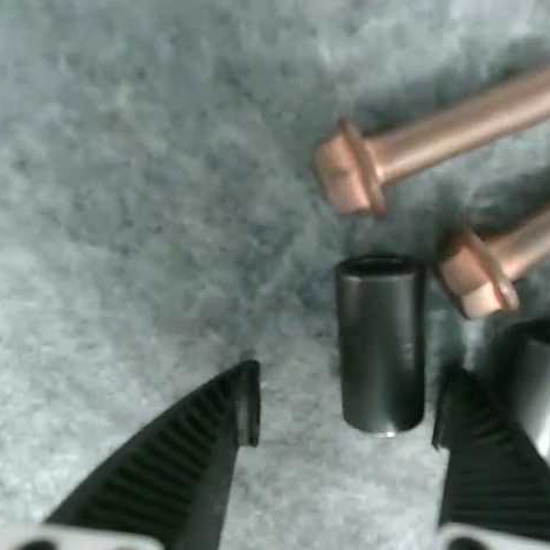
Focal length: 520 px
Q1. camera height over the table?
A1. 107 millimeters.

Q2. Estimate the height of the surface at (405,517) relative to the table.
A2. 0 millimeters.

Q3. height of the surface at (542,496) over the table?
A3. 36 millimeters.

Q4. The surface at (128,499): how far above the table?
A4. 40 millimeters.

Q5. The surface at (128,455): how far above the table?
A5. 31 millimeters.

